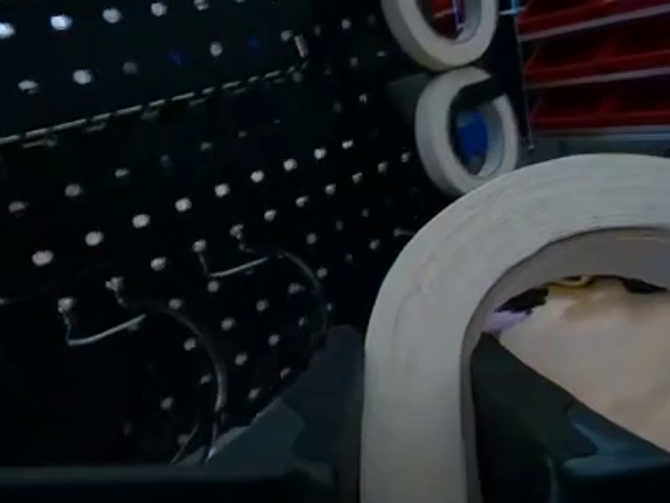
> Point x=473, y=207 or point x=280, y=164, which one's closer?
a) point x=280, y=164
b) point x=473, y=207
b
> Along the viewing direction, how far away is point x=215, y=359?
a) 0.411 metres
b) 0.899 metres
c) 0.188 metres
a
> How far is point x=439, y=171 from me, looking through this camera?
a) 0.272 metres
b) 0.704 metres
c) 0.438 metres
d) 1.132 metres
c
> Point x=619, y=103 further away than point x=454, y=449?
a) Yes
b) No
a
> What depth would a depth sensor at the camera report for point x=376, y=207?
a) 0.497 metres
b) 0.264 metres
a
